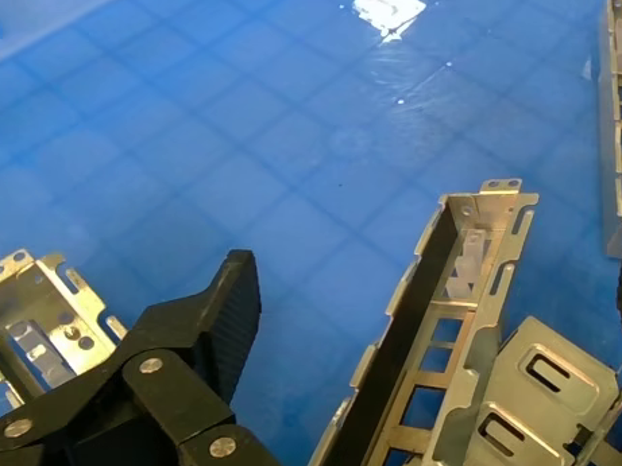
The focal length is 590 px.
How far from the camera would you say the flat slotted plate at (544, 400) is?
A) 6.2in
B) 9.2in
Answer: A
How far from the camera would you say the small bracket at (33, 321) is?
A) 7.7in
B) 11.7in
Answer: A
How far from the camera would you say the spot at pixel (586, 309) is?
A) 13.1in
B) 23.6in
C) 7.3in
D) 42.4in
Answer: C
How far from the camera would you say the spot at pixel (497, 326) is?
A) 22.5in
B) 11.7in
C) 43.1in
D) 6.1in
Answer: D
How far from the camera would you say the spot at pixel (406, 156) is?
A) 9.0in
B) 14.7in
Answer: A
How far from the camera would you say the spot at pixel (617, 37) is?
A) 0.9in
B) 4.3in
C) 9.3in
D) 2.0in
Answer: C
